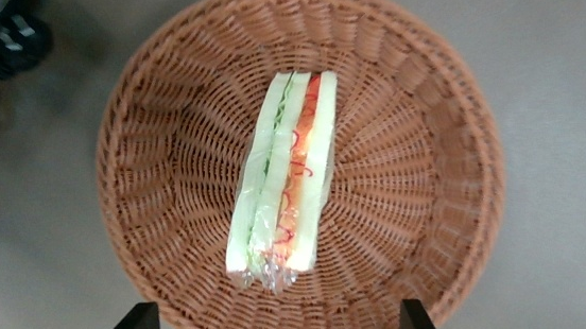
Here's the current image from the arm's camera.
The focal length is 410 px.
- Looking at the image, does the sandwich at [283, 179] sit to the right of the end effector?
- No.
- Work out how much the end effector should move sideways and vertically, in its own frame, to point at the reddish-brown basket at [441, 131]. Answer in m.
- It's 0.092 metres right and 0.055 metres up in the gripper's frame.
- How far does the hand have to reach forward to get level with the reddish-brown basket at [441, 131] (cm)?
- Looks like 15.7 centimetres.
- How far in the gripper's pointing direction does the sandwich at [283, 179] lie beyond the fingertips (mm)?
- Looks like 90 millimetres.
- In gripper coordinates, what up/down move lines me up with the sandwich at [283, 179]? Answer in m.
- The up/down offset of the sandwich at [283, 179] from the tool axis, in the end effector's frame, is 0.031 metres up.
